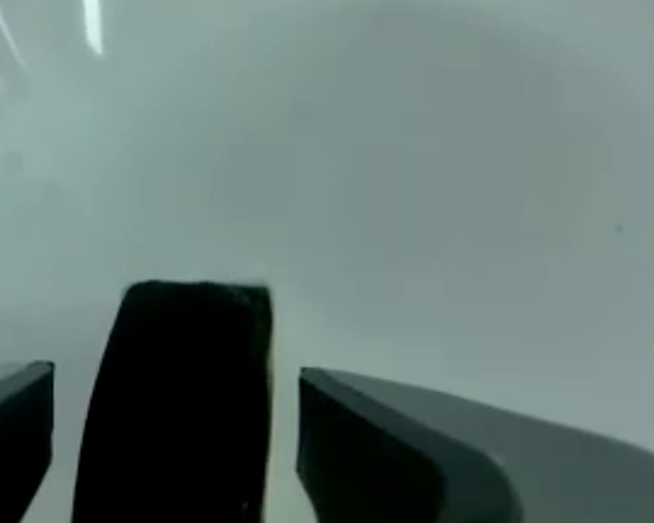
* **real distance the spot at pixel x=227, y=193 to the spot at pixel x=494, y=178:** 12.7 cm
* **depth at the spot at pixel x=103, y=69:** 20.5 cm
* **spatial distance the spot at pixel x=475, y=210 to the spot at pixel x=103, y=69:** 25.2 cm
* **the spot at pixel x=88, y=346 z distance from camera:** 13.3 cm
* **line length the spot at pixel x=210, y=161 to the spot at pixel x=234, y=83:** 6.0 cm
* **depth at the spot at pixel x=475, y=210:** 17.2 cm
* **the spot at pixel x=234, y=83 depth estimate:** 19.7 cm
